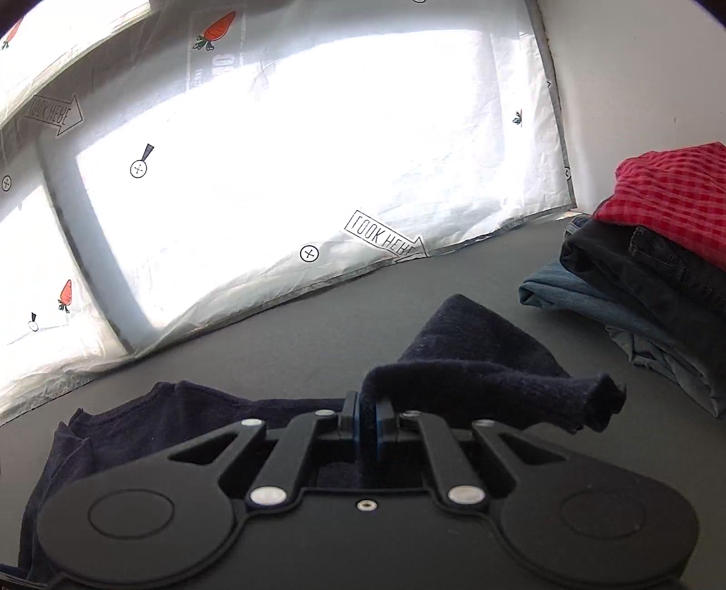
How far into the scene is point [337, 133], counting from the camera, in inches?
I'd estimate 17.2 in.
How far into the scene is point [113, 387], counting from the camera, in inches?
I'd estimate 17.3 in.
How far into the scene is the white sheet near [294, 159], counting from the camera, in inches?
I'd estimate 17.3 in.
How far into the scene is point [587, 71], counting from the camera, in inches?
I'd estimate 14.3 in.
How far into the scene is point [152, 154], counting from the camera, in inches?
I'd estimate 14.2 in.
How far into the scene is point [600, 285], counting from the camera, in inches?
I'd estimate 10.2 in.
